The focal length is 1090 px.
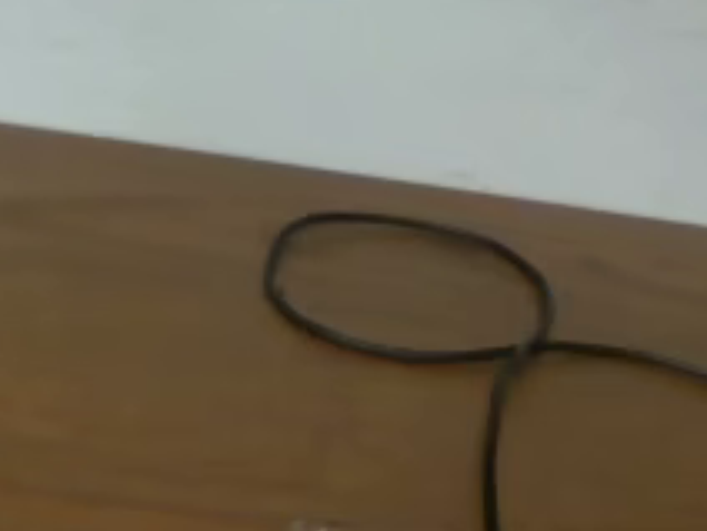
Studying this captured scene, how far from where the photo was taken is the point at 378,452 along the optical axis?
0.401m

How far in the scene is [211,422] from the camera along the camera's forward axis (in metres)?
0.399

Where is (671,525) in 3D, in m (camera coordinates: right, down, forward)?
(0.115, 0.094, 0.395)

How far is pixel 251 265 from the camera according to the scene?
20.07 inches

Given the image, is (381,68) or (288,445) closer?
(288,445)

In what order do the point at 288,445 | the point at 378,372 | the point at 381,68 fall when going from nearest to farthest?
the point at 288,445, the point at 378,372, the point at 381,68

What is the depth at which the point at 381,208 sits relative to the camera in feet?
1.947

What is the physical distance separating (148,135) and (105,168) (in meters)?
0.048

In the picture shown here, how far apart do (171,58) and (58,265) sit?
166 mm

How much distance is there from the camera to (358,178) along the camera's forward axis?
62.0 cm

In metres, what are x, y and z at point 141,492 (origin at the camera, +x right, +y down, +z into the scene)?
(-0.071, 0.076, 0.356)

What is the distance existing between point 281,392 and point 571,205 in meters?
0.280

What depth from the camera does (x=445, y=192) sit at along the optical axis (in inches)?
24.73

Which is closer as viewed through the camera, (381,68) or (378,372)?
(378,372)

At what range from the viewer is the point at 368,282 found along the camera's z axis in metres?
0.517

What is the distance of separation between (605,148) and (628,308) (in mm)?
123

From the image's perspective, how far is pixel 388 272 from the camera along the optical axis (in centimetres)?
52.8

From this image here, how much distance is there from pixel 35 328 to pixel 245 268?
0.110 metres

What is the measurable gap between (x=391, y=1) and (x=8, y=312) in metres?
0.269

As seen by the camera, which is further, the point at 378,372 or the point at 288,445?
the point at 378,372

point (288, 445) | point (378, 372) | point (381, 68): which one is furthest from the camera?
point (381, 68)

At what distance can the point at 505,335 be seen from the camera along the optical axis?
495 millimetres

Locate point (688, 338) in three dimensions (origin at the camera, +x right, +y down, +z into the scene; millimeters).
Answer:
(159, 35, 523)
